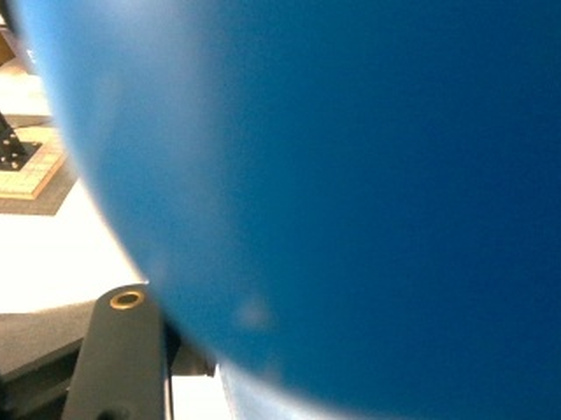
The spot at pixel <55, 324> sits 15 in from the camera.
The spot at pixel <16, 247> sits 52 in from the camera.
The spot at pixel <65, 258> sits 51 in from the camera.
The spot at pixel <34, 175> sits 61 in from the camera.
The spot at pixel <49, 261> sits 50 in from the camera.
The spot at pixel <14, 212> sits 57 in from the camera.
